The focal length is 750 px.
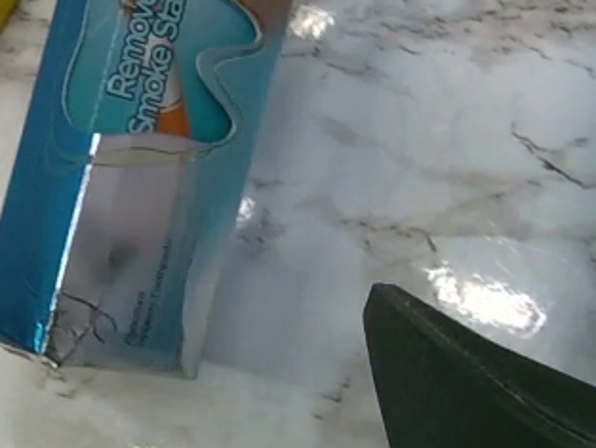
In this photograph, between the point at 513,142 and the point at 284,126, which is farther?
the point at 284,126

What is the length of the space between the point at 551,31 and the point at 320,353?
0.382ft

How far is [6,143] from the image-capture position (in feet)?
0.976

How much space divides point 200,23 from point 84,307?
0.246 ft

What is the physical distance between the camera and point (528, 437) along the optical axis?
3.40 inches

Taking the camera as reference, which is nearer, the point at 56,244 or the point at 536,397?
the point at 536,397

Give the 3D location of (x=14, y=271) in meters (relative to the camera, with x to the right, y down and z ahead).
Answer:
(-0.070, 0.012, 0.178)

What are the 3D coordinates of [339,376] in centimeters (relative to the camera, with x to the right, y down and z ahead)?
(1.1, 4.4, 22.2)

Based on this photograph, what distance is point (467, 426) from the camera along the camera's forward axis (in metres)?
0.104

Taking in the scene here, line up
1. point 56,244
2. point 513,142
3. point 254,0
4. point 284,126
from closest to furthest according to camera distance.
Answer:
1. point 56,244
2. point 254,0
3. point 513,142
4. point 284,126

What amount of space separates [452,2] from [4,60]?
0.623 feet

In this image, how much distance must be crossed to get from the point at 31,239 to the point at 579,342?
141mm

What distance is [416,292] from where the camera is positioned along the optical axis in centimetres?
22.1

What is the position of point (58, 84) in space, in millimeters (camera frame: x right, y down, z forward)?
(-61, -35, 182)

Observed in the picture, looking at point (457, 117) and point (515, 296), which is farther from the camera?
point (457, 117)

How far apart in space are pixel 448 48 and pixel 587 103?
0.044 meters

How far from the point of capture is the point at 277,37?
20.1cm

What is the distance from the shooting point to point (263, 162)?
0.827 ft

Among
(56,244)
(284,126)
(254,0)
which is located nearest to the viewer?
(56,244)

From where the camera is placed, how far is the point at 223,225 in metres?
0.198

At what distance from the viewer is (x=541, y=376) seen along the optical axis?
0.102 m

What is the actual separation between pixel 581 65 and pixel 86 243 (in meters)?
0.149

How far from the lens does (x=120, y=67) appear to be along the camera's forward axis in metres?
0.171
